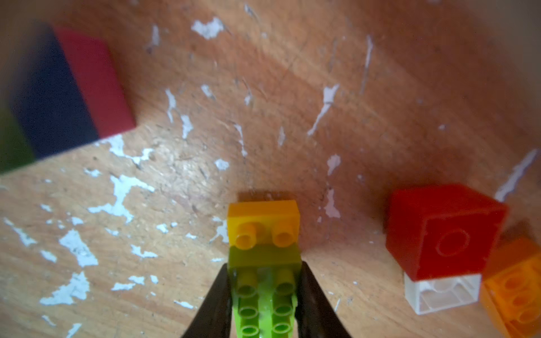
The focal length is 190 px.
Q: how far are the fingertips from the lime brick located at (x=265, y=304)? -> 0.5 in
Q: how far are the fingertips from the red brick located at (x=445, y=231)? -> 3.1 in
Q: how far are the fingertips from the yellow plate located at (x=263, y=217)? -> 1.3 in
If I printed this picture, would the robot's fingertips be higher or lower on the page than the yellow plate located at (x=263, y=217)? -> lower
